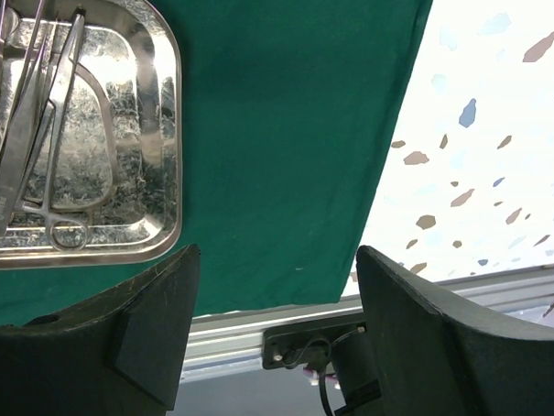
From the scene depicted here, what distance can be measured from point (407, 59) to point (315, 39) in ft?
0.189

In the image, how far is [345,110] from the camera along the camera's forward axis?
215 mm

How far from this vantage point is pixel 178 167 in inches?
8.14

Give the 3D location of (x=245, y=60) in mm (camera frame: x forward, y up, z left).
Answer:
(182, 74, 16)

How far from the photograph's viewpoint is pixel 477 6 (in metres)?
0.194

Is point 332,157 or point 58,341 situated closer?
point 58,341

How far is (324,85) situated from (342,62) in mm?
15

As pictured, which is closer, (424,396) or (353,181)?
(424,396)

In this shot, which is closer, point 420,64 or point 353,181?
point 420,64

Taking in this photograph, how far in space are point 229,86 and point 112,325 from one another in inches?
5.74

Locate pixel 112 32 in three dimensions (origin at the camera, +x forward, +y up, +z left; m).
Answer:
(0.161, 0.079, 0.074)

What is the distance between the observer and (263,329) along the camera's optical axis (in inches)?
14.14

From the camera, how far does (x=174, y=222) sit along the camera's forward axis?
233mm

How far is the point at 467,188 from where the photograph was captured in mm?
291

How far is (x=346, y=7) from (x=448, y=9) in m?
0.060

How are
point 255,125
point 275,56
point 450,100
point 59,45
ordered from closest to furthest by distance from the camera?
point 59,45 → point 275,56 → point 255,125 → point 450,100

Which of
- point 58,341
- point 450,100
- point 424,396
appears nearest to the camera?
point 58,341

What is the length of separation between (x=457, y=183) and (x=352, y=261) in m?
0.106

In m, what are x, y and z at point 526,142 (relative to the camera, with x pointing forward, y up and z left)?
(0.271, 0.050, -0.192)

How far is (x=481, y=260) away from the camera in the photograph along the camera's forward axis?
36.8cm

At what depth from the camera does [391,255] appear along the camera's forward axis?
0.326 meters

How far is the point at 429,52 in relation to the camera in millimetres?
206

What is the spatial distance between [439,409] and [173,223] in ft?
0.629
